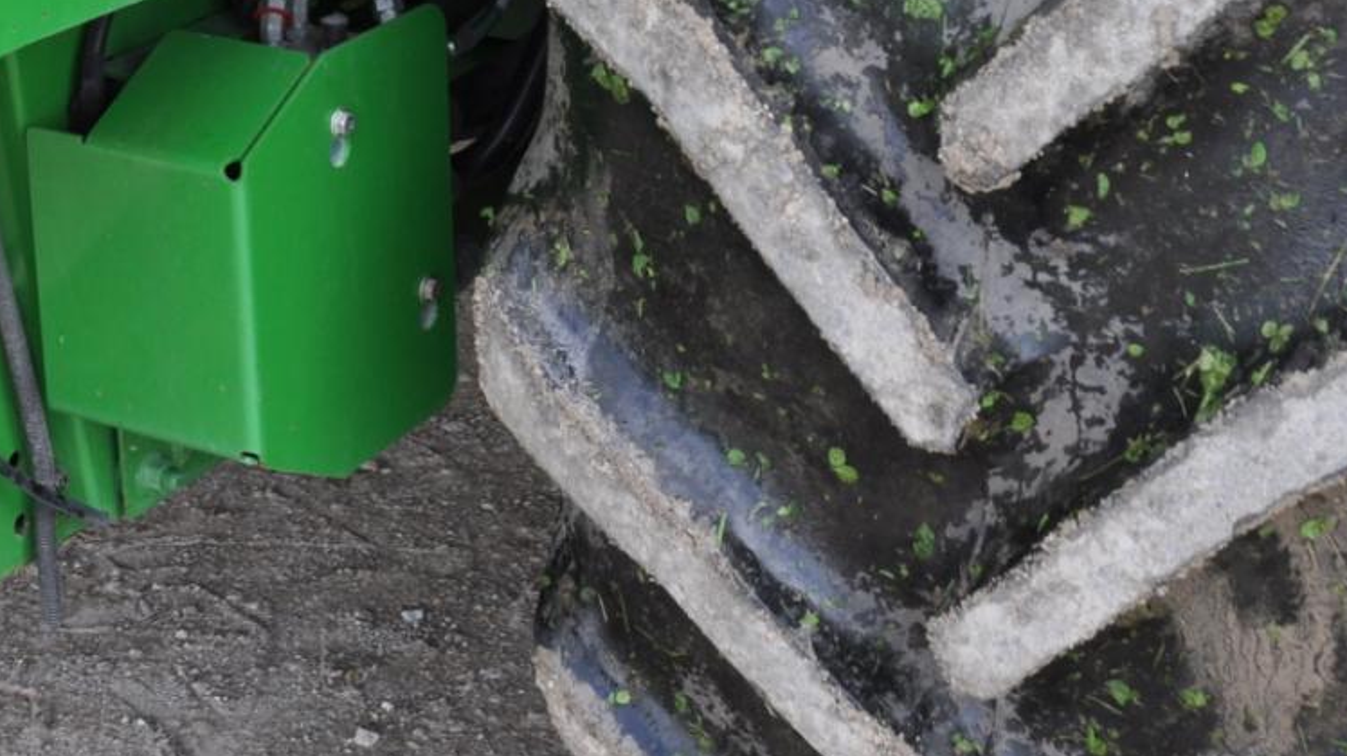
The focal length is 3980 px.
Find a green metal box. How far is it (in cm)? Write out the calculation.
Pixel: (258, 249)
Edge pixels: (121, 423), (434, 13)
Span in pixels = √((434 − 121)² + (423 − 13)²) = 516 px
Actual span ≈ 31.5 cm
Depth = focal length × actual span / span in pixels = 3980 × 31.5 / 516 = 243.0 cm
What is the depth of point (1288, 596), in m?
2.165
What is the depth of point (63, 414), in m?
2.529
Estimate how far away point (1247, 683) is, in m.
2.188
